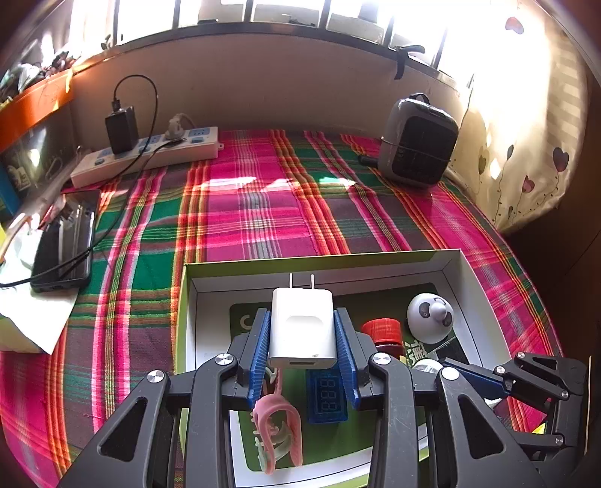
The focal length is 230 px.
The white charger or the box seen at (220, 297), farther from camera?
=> box
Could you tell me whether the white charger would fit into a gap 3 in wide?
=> yep
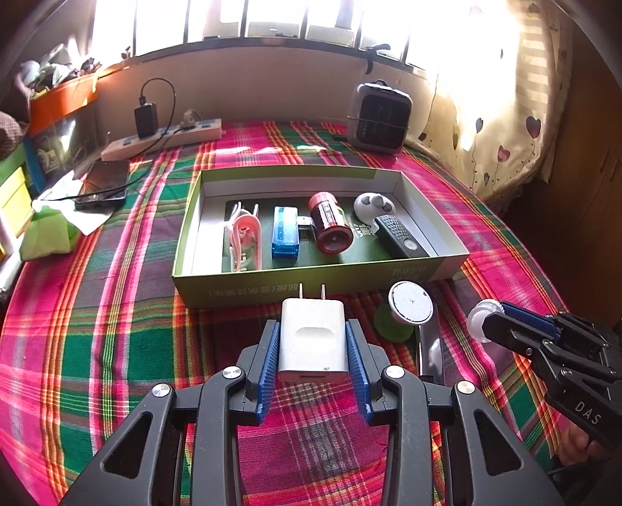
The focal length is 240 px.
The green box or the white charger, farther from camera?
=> green box
